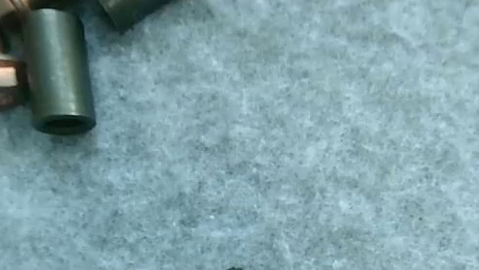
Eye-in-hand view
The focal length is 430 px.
Input: how long is the thing, the sleeve
1. 38 millimeters 2. 19 millimeters 3. 79 millimeters
Output: 1
